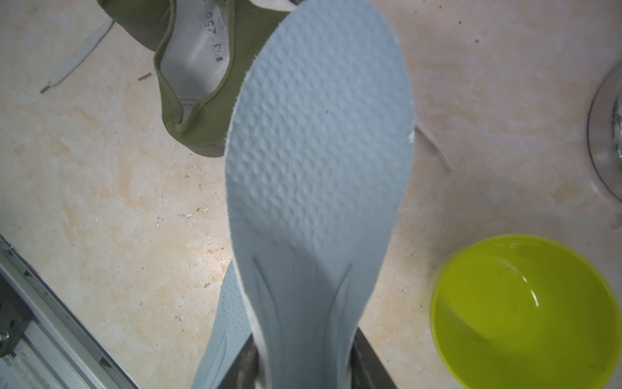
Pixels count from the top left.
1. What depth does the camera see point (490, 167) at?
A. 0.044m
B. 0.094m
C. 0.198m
C.
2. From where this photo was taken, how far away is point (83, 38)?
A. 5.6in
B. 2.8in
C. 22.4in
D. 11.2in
D.
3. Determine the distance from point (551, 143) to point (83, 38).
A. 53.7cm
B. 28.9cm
A.
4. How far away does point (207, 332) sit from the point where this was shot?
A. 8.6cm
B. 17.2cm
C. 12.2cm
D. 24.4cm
D.
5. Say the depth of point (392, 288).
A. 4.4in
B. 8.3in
B.
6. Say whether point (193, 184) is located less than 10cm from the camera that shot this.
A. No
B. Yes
A.
